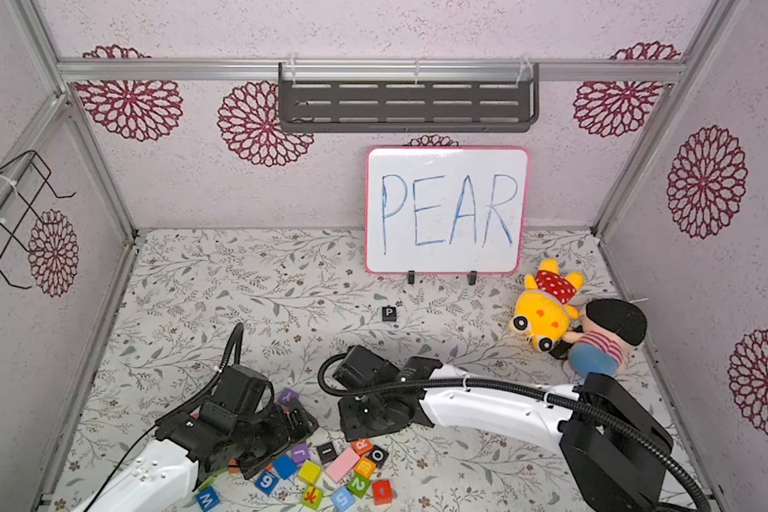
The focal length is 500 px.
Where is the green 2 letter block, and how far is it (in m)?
(359, 484), 0.839 m
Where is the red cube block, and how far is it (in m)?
(382, 490), 0.823 m
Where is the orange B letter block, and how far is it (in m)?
(364, 466), 0.854 m
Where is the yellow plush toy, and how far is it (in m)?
(545, 311), 0.997 m
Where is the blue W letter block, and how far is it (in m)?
(207, 499), 0.822 m
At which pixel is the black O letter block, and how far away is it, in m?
(379, 455), 0.872 m
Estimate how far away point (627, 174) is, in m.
1.13
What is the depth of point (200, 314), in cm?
108.3
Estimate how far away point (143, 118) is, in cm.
104.1
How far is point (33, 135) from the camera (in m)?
0.88
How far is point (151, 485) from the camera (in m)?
0.53
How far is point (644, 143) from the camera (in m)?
1.07
